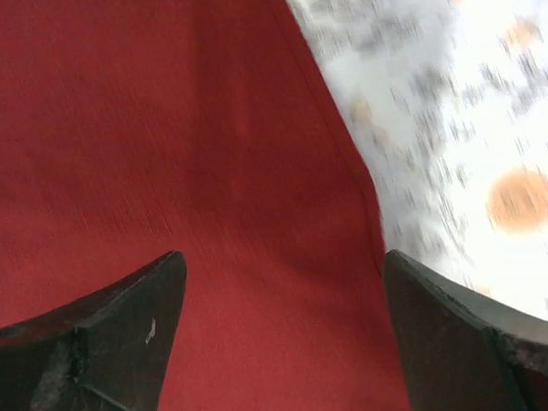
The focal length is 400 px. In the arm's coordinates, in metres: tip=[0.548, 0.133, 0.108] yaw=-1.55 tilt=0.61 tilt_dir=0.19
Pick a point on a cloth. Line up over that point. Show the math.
Cloth: at (117, 126)
Going straight down, the gripper lands at: (303, 196)
Offset right in the picture ≈ -0.115 m
Offset up in the picture ≈ 0.042 m
Picture right, in the arm's axes = (cos(yaw), sin(yaw)) = (cos(-1.55), sin(-1.55)) = (0.021, -1.000)
Picture up, in the arm's axes = (-sin(yaw), cos(yaw)) = (1.000, 0.021)
Move = offset right × picture right + offset up × picture up = -0.115 × (0.021, -1.000) + 0.042 × (1.000, 0.021) = (0.040, 0.116) m
Target = tip + move = (0.548, 0.133) + (0.040, 0.116) = (0.588, 0.249) m
Length of the move = √(0.040² + 0.116²) = 0.123 m
Lined up to begin with (within 0.02 m)? 0.123 ≥ 0.02, so no
